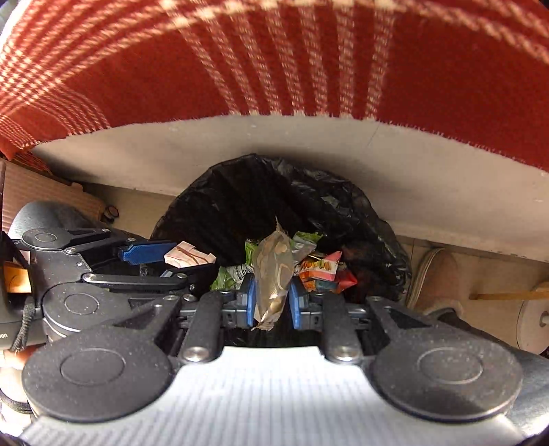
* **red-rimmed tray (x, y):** Red-rimmed tray not found
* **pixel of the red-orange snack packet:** (323,269)
